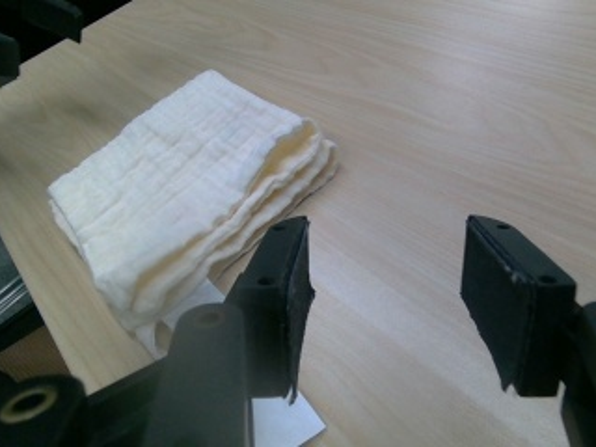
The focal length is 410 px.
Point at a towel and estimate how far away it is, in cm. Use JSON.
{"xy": [170, 202], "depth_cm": 21.8}
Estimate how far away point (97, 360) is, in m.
0.192
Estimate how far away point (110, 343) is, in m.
0.196
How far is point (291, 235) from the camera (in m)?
0.092
